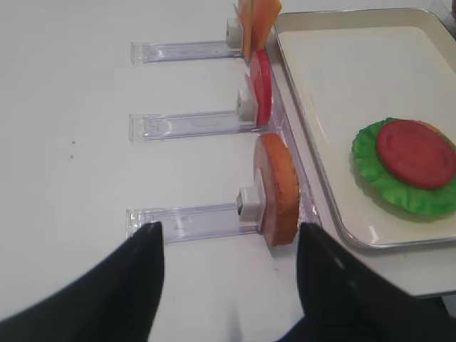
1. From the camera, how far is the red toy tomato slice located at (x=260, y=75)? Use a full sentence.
Seen from the camera, the red toy tomato slice located at (x=260, y=75) lies at a depth of 14.2 inches.
